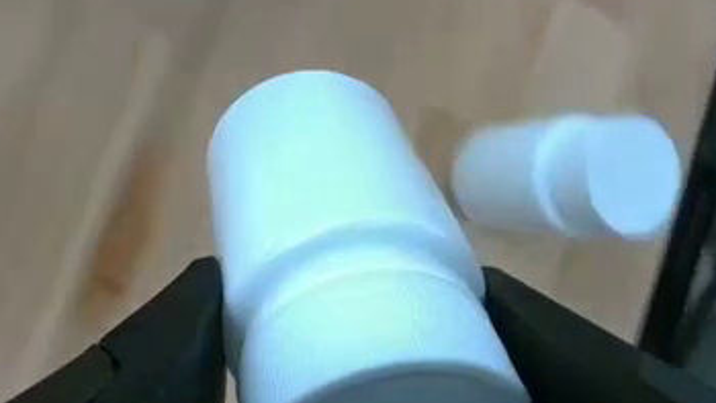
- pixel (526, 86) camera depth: 295 millimetres
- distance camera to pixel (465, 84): 282 millimetres
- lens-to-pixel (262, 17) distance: 240 millimetres
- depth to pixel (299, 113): 110 millimetres
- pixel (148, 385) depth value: 64 millimetres
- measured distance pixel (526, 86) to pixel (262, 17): 122 millimetres
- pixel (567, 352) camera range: 79 millimetres
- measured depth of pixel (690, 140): 321 millimetres
